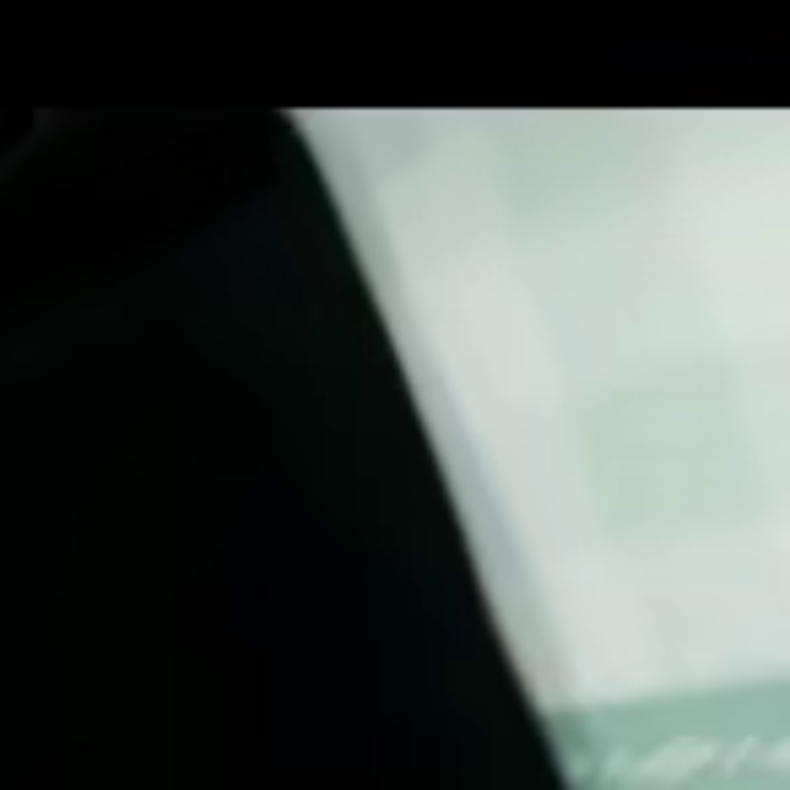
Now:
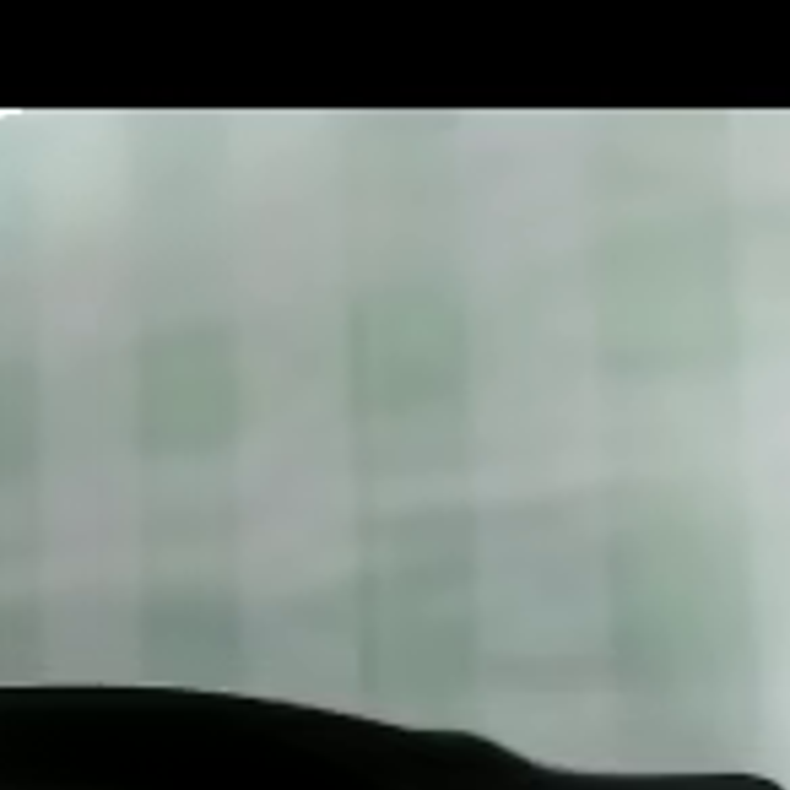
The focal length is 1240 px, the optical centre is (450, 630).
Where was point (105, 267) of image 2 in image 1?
out of view
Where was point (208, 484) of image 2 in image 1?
out of view
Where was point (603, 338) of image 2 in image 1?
out of view
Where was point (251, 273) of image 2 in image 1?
out of view
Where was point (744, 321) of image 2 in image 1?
out of view
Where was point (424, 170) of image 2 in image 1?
out of view
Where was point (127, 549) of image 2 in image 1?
out of view
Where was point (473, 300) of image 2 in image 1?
out of view
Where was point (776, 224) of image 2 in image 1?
out of view
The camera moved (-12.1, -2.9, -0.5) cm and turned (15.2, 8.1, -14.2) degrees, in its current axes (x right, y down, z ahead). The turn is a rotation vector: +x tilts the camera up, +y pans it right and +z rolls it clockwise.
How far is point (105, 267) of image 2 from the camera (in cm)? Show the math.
Match in image 1: out of view, so can't triangulate
Estimated depth ≈ 39.6 cm
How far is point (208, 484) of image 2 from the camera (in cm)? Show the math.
Match in image 1: out of view, so can't triangulate
Estimated depth ≈ 38.4 cm
